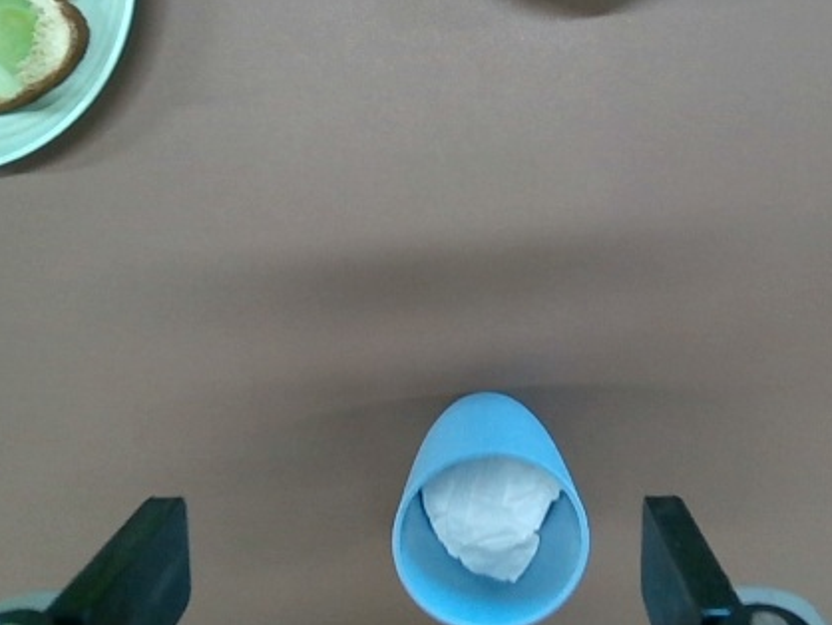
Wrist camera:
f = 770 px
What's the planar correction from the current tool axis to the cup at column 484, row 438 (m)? Aligning the claw with the cup at column 484, row 438 in the end effector's frame takes 0.018 m right and 0.042 m down.
